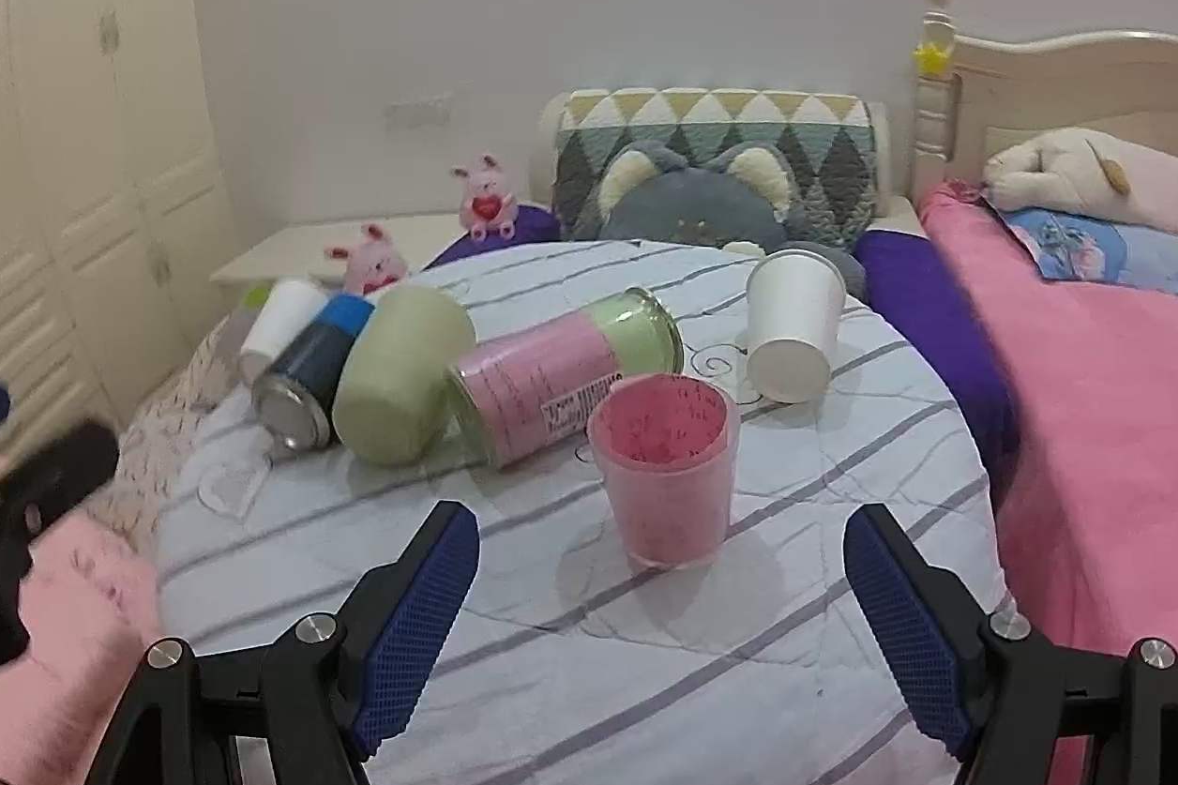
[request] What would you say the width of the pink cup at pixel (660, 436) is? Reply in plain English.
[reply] The true width of the pink cup at pixel (660, 436) is 5.6 cm.
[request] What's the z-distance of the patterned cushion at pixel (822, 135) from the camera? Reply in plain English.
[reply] Looking through the camera, the patterned cushion at pixel (822, 135) is about 103.7 cm away.
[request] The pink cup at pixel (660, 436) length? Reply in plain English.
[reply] Physically, the pink cup at pixel (660, 436) is about 8.9 cm in length.
